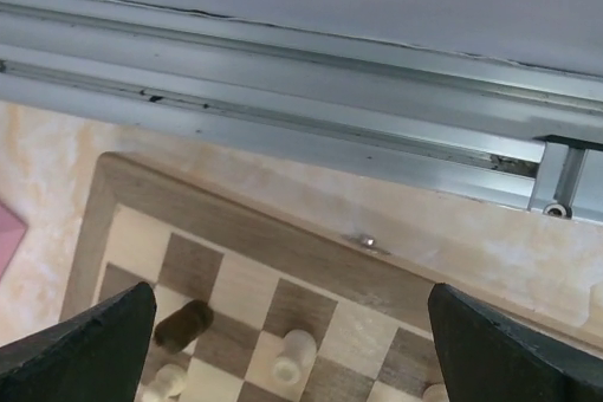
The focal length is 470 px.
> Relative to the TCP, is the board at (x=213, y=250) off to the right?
No
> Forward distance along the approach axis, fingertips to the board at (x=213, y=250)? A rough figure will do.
0.06 metres
